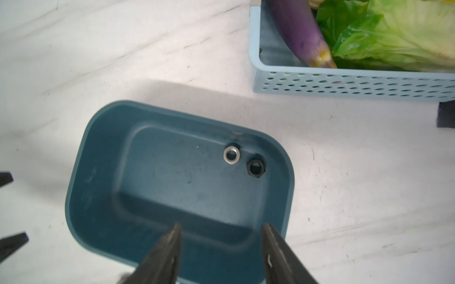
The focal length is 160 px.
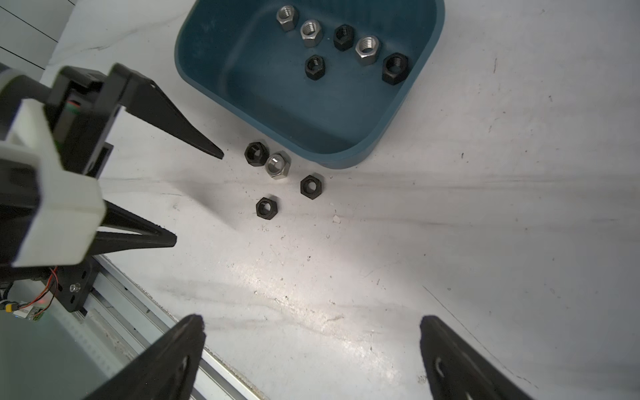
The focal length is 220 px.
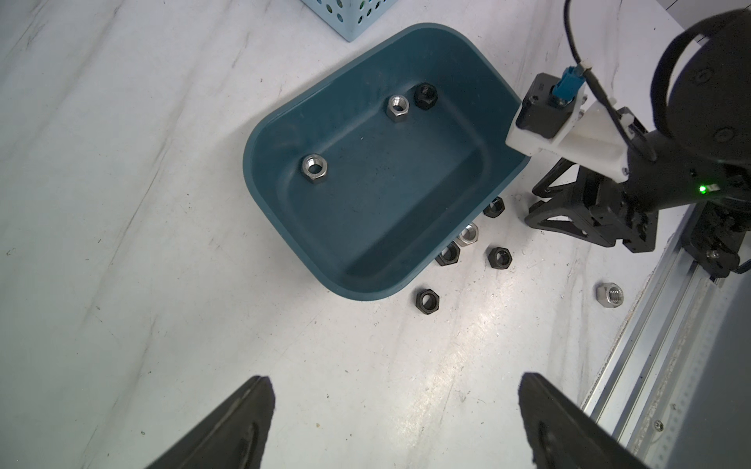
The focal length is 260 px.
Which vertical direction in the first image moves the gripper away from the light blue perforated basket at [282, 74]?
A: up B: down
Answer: B: down
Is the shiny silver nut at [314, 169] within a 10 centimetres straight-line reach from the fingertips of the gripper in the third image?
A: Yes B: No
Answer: B: No
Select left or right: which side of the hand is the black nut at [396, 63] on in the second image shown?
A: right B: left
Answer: A: right
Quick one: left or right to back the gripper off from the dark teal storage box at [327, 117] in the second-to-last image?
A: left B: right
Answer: A: left
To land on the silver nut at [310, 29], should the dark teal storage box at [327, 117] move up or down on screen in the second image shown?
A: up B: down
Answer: A: up
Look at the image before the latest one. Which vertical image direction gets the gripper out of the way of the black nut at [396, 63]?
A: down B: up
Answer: A: down
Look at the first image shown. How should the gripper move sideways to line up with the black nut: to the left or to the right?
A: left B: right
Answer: B: right
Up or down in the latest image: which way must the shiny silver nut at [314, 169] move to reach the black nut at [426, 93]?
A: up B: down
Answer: A: up
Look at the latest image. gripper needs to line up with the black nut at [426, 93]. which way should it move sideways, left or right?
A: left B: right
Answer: B: right
